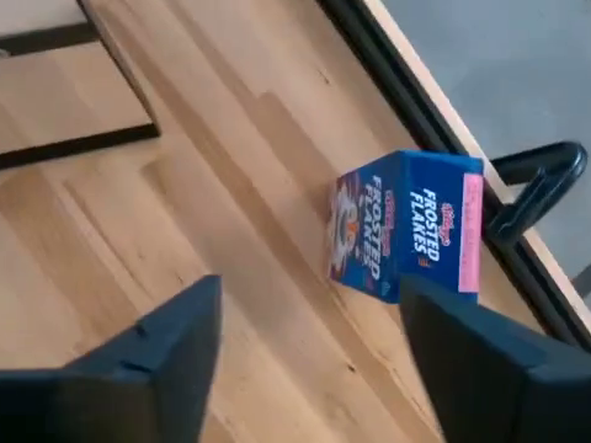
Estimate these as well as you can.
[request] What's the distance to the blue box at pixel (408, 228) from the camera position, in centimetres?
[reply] approx. 18.2 cm
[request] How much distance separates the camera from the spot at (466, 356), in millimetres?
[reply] approx. 76 mm
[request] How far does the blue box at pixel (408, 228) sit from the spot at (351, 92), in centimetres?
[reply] approx. 16.1 cm
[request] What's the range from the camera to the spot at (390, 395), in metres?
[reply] approx. 0.304 m
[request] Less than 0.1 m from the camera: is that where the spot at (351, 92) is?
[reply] no
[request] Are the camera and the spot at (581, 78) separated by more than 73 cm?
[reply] yes
